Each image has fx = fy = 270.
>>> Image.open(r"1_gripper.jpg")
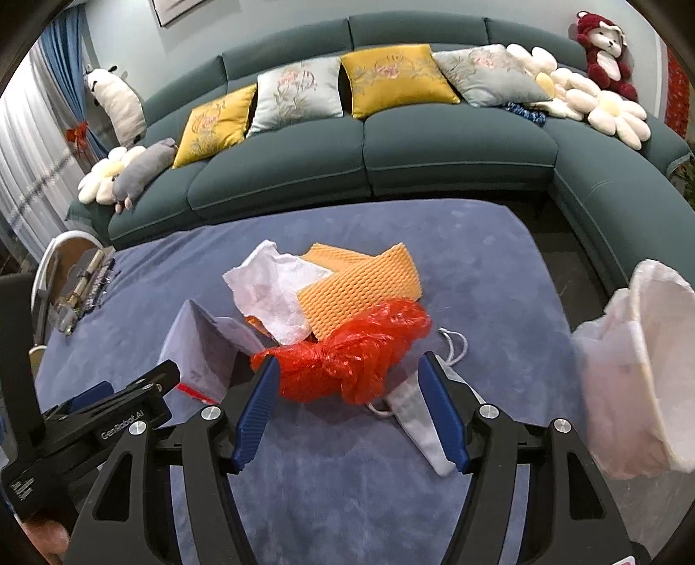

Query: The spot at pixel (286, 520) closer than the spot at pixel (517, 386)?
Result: yes
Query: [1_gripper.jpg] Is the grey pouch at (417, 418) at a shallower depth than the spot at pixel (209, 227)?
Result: yes
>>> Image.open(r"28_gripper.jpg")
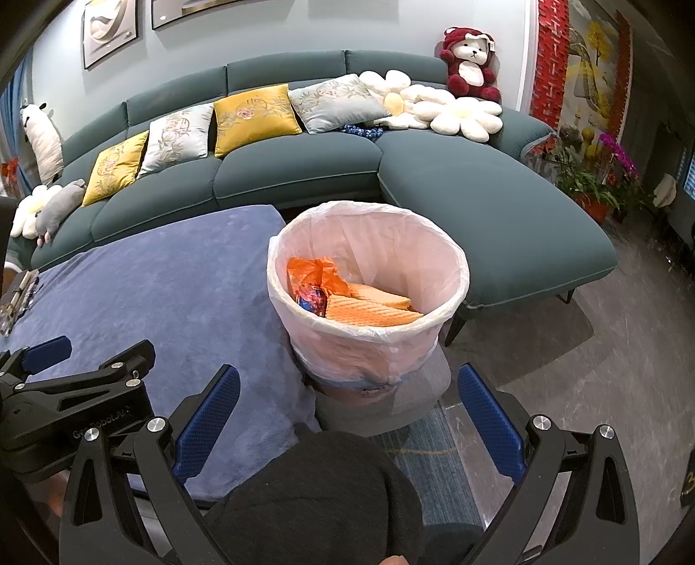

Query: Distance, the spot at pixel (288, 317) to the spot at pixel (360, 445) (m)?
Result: 0.151
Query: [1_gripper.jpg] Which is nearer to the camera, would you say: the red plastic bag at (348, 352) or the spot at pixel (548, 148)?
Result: red plastic bag at (348, 352)
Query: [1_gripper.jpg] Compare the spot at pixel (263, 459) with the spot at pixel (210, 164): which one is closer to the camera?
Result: spot at pixel (263, 459)
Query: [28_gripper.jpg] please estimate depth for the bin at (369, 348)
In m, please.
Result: 0.261
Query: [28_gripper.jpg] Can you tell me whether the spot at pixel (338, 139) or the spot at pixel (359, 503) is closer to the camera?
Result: spot at pixel (359, 503)
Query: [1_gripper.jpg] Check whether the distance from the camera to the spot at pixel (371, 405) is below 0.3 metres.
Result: yes
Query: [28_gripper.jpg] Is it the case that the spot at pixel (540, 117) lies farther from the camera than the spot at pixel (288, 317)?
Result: yes
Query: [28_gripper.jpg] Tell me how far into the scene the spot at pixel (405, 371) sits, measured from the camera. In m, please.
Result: 0.314
